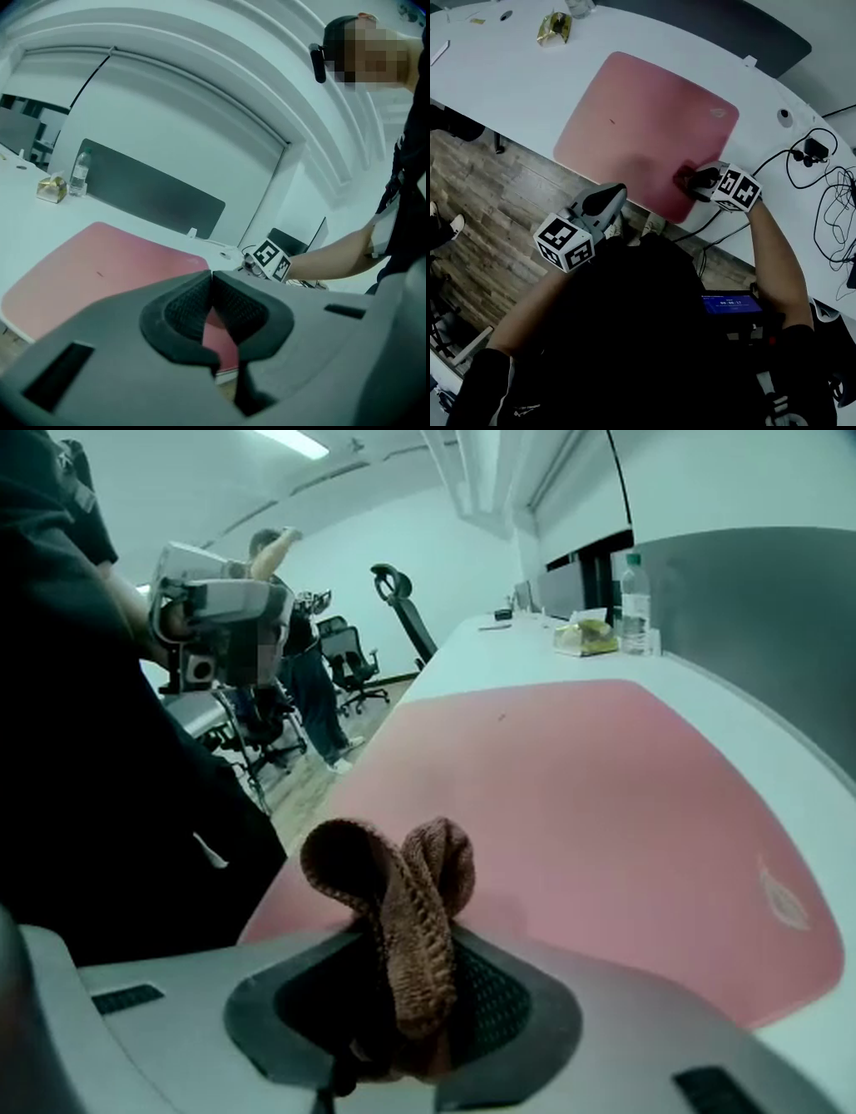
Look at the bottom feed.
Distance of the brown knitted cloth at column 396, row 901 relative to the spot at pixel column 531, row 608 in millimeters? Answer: About 2244 millimetres
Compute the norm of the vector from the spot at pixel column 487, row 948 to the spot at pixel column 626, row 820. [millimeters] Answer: About 149 millimetres
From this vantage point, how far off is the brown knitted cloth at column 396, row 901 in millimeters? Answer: About 89 millimetres
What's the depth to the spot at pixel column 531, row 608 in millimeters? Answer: About 1730 millimetres
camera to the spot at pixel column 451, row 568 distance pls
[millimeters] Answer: About 2564 millimetres
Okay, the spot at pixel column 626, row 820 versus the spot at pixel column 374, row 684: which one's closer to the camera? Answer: The spot at pixel column 626, row 820
